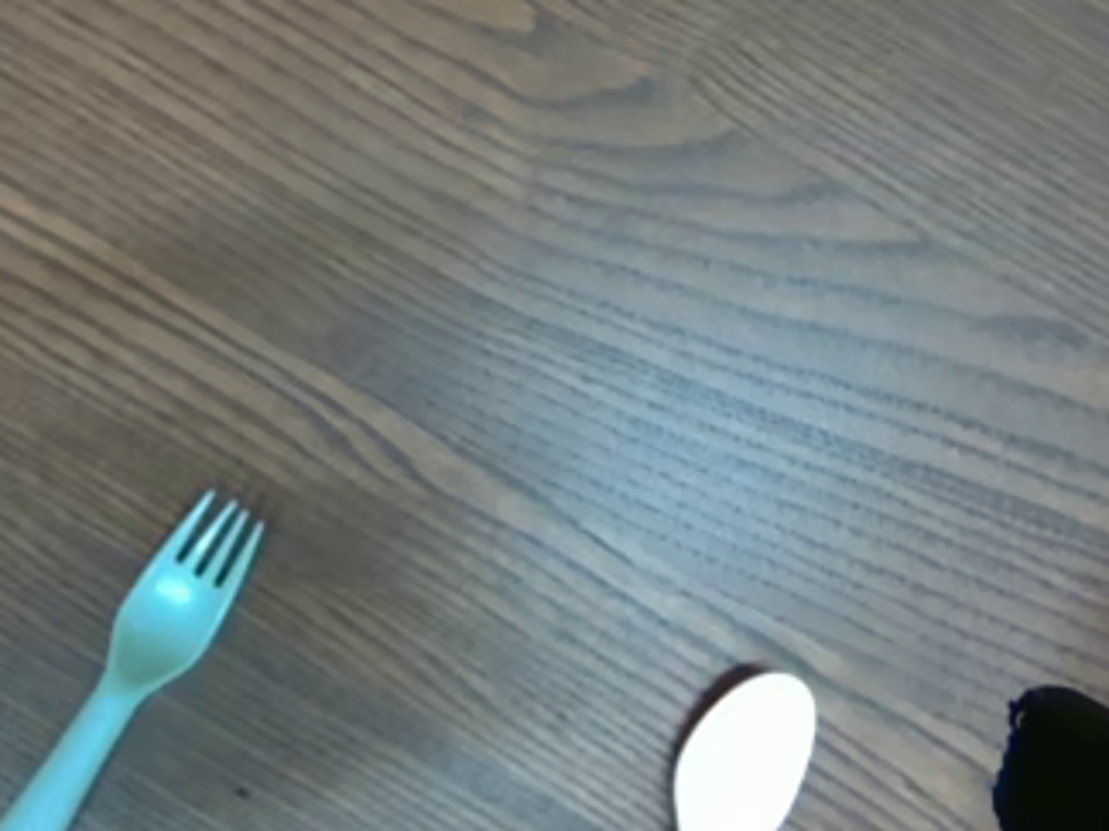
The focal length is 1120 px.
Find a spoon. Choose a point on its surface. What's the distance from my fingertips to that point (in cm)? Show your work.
Where the fingertips would meet: at (453, 725), depth ≈ 9.5 cm
Spoon: at (747, 750), depth ≈ 30.5 cm
Forward = object depth − fingertip depth = 30.5 − 9.5 = 21.0 cm
Right of the fingertips ≈ 7.9 cm
Down from the fingertips ≈ 8.1 cm
Straight-line distance = √(forward² + right² + down²) = √(21.0² + 7.9² + 8.1²) = 23.9 cm
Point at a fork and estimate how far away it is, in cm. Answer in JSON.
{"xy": [183, 589], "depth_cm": 29.8}
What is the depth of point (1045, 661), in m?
0.316
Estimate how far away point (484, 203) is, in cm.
32.0
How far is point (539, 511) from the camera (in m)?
0.312
